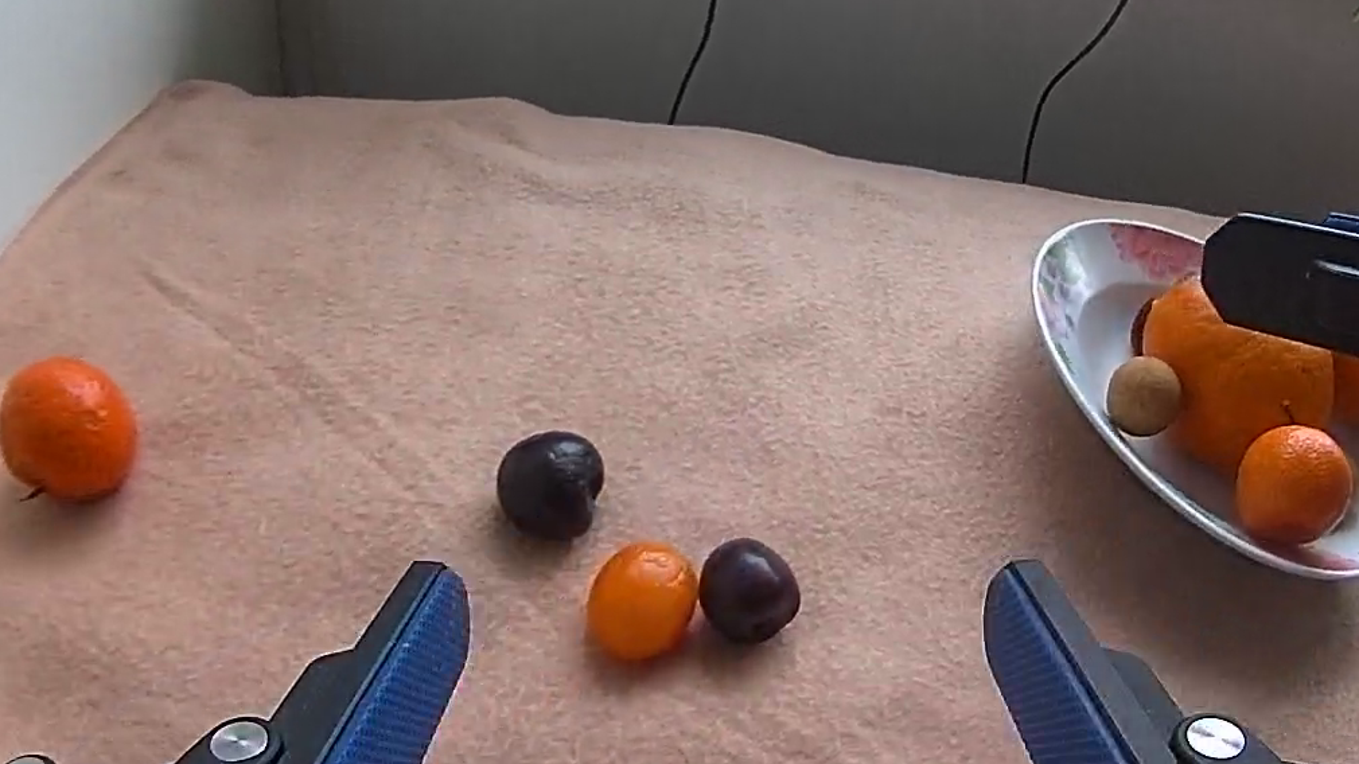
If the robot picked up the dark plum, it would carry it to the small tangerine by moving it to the right in the frame.
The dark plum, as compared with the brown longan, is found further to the left in the image.
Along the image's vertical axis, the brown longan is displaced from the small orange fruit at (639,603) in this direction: up.
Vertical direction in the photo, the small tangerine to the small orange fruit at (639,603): down.
